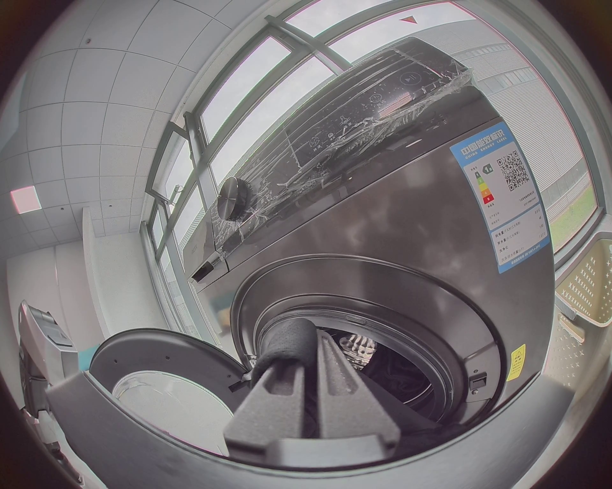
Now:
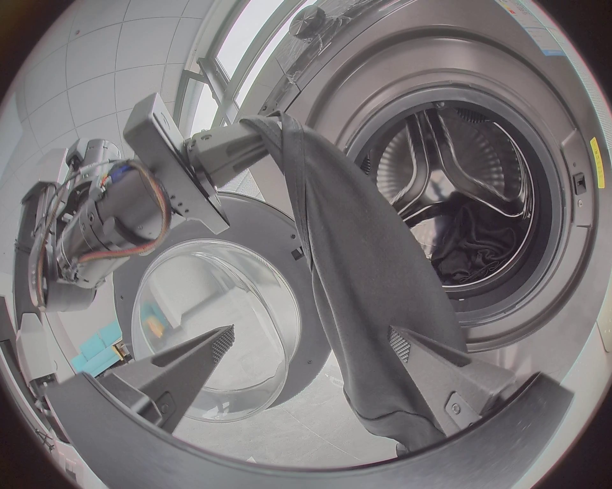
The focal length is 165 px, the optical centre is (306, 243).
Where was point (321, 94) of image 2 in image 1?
[244, 282]
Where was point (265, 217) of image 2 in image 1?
[207, 361]
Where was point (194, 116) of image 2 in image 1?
[172, 167]
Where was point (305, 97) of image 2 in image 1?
[233, 277]
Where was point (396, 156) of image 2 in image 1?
hidden
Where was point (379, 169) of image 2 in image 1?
hidden
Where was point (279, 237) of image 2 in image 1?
[218, 376]
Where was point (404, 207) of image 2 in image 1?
hidden
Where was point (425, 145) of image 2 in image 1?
hidden
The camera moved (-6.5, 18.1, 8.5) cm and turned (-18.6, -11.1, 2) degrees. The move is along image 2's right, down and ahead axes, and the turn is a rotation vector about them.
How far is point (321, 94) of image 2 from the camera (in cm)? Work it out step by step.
Match in image 1: (244, 282)
Lens distortion: too large to triangulate
Depth ≈ 17.4 cm
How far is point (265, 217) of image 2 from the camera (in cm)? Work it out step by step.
Match in image 1: (207, 361)
Lens distortion: too large to triangulate
Depth ≈ 25.6 cm
